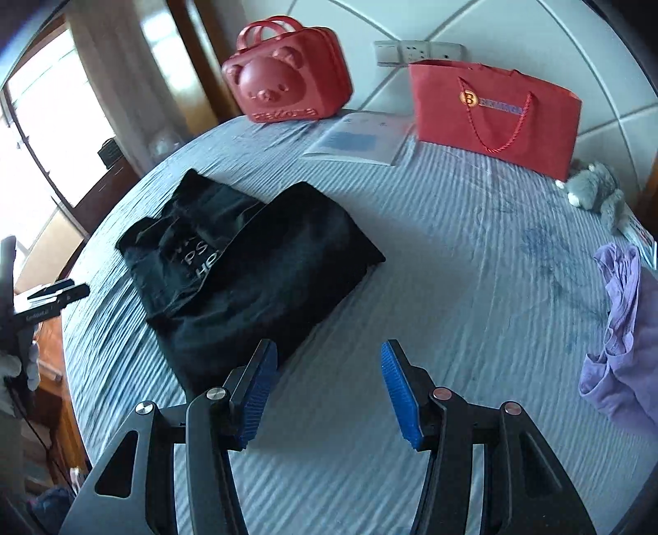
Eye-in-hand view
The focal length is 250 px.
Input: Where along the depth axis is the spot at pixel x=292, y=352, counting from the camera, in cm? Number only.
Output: 21.1
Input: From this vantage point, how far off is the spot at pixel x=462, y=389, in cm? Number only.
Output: 16.4
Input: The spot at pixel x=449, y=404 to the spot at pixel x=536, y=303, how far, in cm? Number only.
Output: 19.9
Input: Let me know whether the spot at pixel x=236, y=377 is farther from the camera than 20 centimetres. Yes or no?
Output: no
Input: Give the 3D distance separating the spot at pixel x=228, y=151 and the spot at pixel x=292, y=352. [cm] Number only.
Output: 55.3
